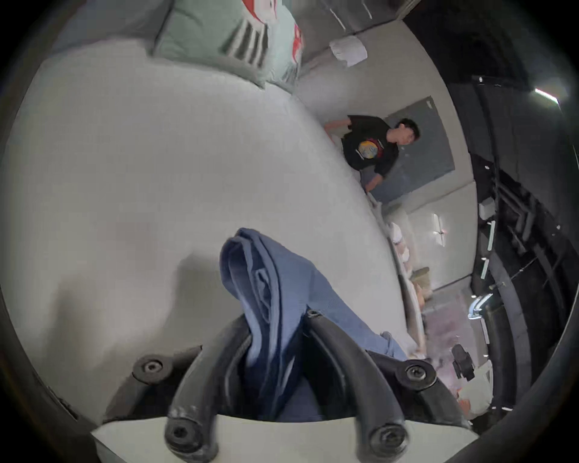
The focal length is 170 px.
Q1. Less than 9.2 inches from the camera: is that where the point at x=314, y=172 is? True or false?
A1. False

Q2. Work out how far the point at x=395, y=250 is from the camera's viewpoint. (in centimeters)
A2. 235.3

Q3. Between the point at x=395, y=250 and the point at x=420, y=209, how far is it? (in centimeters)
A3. 132.3

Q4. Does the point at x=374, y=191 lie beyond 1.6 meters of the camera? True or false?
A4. True

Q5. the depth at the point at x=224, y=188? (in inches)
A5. 6.8

